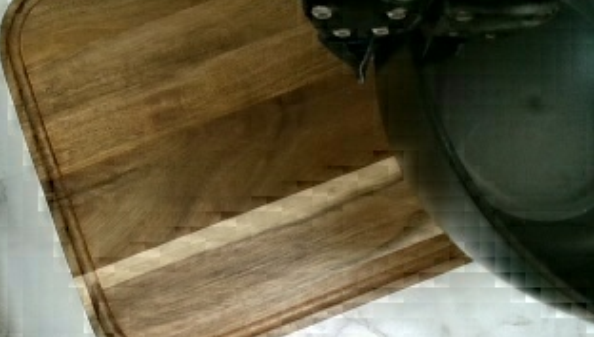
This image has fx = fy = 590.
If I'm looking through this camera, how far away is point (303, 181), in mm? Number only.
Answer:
423
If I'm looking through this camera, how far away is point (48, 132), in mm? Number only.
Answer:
422
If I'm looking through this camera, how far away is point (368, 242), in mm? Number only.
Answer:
418
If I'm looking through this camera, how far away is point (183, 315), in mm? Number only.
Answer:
404
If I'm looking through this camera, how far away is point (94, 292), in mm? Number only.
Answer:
405
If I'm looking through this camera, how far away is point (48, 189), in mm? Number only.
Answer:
416
